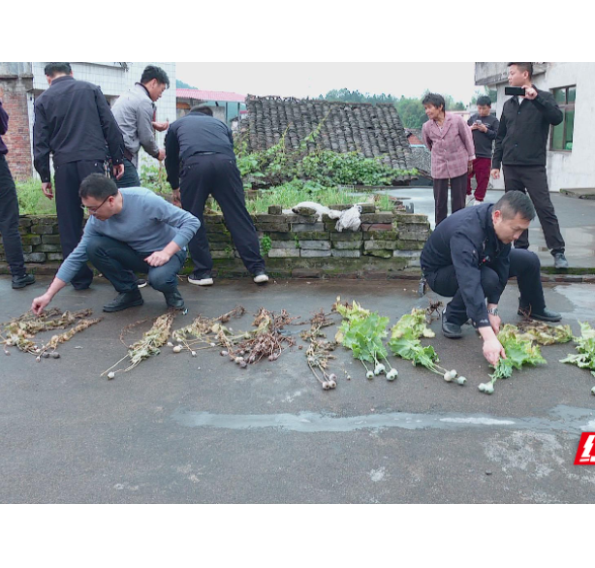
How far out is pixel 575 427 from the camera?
131 inches

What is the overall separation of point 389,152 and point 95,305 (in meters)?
12.7

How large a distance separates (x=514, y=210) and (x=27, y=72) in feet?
55.1

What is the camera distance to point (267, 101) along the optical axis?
20094 mm

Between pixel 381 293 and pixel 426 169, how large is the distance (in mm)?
11993

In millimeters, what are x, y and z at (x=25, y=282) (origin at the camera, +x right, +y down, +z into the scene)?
(-2896, -15, 6426)

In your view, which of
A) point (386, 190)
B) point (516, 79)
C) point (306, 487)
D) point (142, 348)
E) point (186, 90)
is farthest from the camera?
point (186, 90)

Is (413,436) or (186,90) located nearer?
(413,436)

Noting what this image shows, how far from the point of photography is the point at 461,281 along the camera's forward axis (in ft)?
13.5

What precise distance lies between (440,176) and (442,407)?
174 inches

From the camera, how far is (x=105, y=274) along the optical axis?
552 centimetres

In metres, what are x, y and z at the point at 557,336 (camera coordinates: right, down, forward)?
(2.00, 0.41, 4.63)

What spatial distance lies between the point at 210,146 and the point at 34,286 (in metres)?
2.41

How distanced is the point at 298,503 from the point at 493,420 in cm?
136

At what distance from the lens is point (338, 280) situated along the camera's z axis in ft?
21.7

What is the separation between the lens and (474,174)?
11.0 m

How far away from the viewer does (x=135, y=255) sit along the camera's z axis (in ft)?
17.9

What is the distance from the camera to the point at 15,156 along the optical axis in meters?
17.7

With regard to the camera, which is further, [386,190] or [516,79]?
[386,190]

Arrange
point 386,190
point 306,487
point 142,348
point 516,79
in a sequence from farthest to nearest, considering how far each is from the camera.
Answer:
point 386,190 → point 516,79 → point 142,348 → point 306,487

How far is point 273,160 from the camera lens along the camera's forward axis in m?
9.92

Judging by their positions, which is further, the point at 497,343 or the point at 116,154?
the point at 116,154

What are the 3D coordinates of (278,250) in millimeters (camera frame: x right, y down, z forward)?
(-211, -373, 6734)
